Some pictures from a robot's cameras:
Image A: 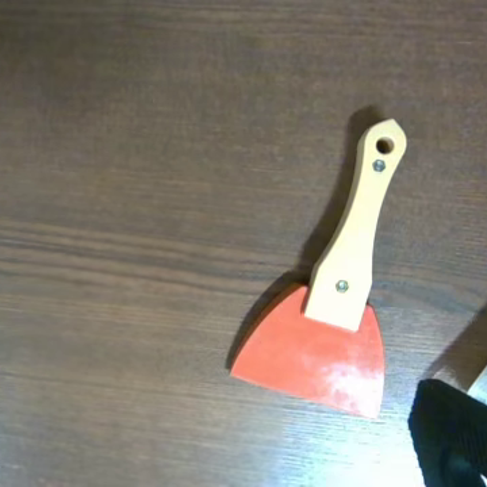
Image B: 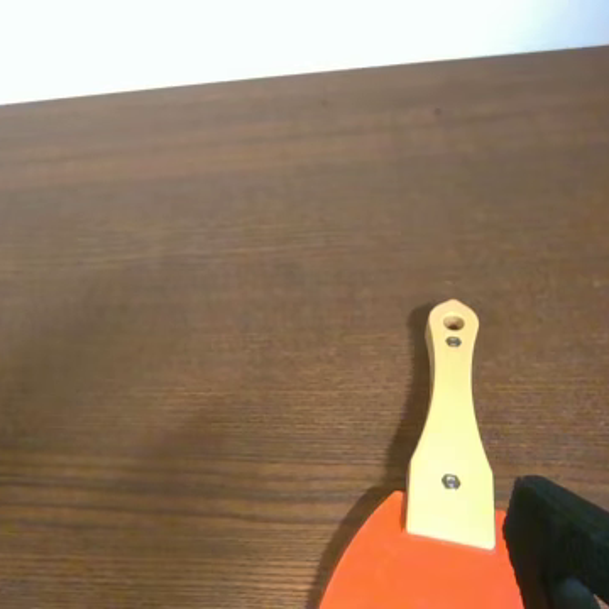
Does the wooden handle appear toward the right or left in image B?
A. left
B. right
B
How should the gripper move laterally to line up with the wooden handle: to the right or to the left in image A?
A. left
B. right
B
